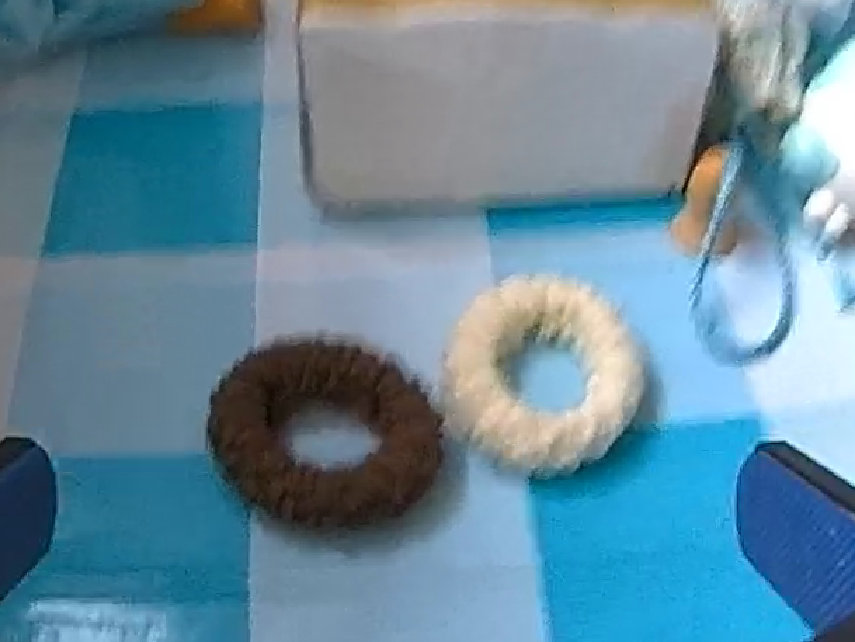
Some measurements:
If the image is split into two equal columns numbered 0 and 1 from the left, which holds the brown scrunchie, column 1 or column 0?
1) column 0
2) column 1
1
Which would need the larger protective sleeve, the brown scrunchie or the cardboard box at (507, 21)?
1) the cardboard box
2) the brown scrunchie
1
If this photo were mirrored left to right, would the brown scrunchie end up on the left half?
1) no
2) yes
1
